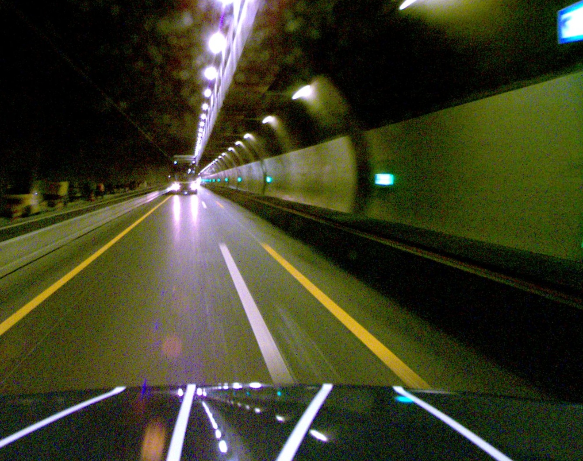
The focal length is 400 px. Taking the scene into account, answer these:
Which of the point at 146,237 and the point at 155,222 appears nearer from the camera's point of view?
the point at 146,237

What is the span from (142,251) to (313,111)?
1102 centimetres

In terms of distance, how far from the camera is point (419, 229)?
472 inches

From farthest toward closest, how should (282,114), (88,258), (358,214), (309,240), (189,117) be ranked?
(189,117), (282,114), (358,214), (309,240), (88,258)

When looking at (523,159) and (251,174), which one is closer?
(523,159)

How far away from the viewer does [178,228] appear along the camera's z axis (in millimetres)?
13263

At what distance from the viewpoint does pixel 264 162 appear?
111 ft

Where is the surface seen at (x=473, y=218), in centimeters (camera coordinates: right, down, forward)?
(379, -31, 1014)

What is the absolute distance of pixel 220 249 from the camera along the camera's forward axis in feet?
30.3

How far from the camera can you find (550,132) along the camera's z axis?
8.06 meters

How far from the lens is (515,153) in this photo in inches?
350

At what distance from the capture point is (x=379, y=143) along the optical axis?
13.9 metres

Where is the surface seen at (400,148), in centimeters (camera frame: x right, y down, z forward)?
(304, -248, 1289)

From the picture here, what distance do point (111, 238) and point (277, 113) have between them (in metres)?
13.3

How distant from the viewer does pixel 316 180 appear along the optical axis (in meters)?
21.2

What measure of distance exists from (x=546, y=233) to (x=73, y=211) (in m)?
19.8

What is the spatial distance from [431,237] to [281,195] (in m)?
18.1

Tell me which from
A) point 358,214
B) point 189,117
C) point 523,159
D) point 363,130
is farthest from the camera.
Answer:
point 189,117

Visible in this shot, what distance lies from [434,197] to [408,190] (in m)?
1.21

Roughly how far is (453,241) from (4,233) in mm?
13031

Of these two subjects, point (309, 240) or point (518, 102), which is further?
point (309, 240)

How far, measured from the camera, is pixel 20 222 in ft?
47.4

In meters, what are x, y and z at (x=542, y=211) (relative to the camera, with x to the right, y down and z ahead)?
(4.25, -0.41, 8.45)
